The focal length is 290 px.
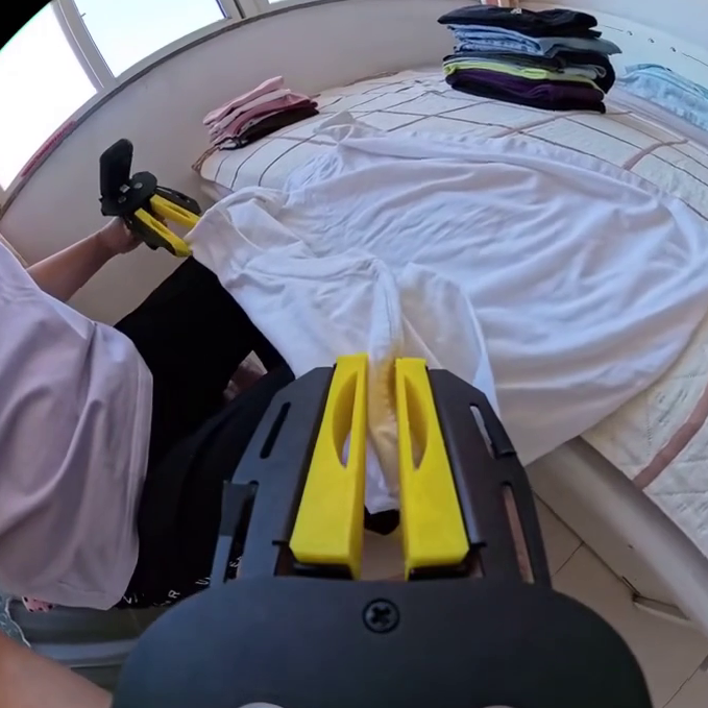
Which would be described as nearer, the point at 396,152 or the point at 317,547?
the point at 317,547

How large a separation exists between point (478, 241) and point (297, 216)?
26.2 cm

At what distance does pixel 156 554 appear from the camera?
213 mm

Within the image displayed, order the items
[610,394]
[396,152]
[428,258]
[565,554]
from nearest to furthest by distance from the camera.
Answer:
[610,394] < [428,258] < [396,152] < [565,554]

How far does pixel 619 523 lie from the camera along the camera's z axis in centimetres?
17.0

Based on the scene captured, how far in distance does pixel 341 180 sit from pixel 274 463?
380 millimetres

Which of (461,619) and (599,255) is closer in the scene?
(461,619)

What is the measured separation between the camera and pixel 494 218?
246 millimetres

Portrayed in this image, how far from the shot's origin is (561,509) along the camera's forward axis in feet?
1.541

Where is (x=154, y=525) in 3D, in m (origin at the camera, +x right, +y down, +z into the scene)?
(-0.206, 0.160, 0.224)

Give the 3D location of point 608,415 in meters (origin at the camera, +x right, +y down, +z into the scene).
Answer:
(0.190, 0.040, 0.162)

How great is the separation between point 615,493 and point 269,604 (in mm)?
291

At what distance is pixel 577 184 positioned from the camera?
0.227 metres

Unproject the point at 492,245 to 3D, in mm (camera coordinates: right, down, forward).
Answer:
(120, -100, 235)

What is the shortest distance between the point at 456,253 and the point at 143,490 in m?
0.398

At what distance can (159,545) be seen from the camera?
0.216 metres

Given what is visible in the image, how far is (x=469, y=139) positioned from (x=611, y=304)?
320 mm

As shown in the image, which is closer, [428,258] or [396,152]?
[428,258]

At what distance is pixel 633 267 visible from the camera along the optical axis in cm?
16.9

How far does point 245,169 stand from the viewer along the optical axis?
646 millimetres

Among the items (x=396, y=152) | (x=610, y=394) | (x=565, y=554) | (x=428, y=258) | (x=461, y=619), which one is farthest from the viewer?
(x=565, y=554)

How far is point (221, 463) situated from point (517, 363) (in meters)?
0.257

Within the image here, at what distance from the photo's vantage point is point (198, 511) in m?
0.227
